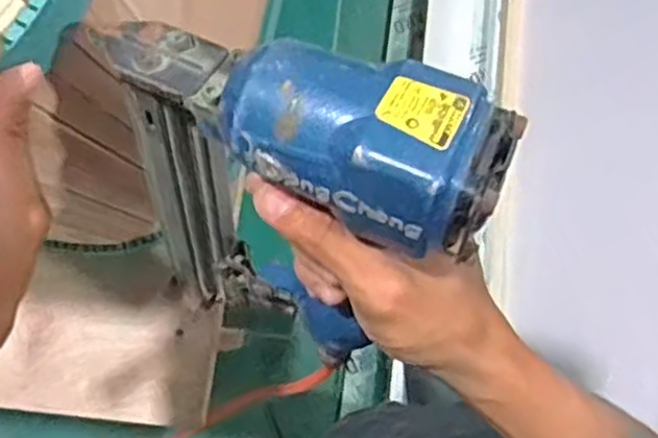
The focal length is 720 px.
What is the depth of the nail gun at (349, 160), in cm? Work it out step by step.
Edge pixels: (139, 126), (525, 126)
Real size ≈ 18.4 cm
Size in the image = 525 − 139 = 386 px
Distance from the camera = focal length × real size / size in the image = 720 × 18.4 / 386 = 34.3 cm
